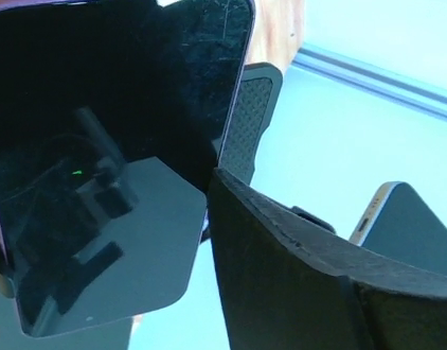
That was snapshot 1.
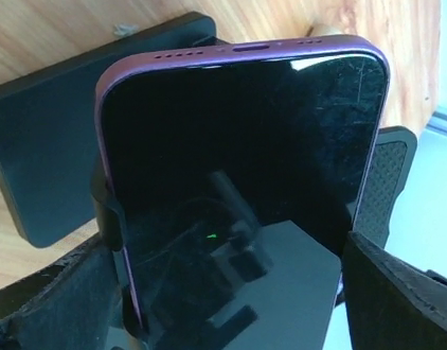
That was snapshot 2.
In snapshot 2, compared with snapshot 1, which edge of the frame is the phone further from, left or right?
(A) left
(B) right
A

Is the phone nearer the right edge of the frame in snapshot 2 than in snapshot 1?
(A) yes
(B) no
A

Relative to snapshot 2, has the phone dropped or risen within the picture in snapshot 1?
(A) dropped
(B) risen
B

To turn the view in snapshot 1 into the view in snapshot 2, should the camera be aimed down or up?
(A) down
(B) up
B

